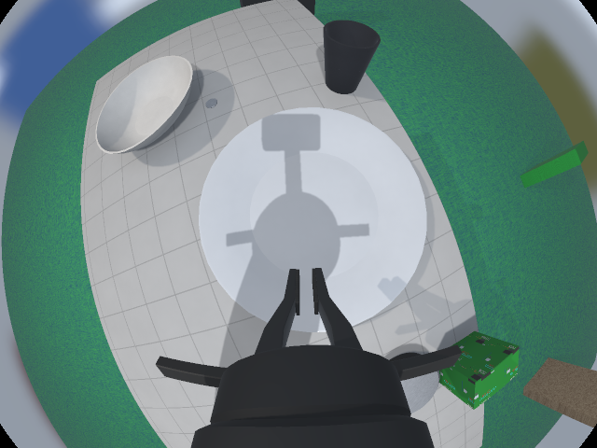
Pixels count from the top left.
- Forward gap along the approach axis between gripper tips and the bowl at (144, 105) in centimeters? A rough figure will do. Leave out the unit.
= 22
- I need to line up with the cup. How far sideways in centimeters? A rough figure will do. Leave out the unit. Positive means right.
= 5
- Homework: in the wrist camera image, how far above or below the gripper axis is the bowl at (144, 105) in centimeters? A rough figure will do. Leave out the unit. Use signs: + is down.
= -17
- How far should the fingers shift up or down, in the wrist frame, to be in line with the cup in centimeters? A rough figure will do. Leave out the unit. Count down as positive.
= -19
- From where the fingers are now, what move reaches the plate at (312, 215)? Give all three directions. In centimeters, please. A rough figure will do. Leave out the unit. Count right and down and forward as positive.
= 1, 0, 11
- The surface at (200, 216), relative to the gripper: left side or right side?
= left
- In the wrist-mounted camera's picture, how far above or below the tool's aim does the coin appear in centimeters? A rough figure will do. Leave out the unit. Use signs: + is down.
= -15
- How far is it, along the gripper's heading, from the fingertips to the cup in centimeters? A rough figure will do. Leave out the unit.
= 14
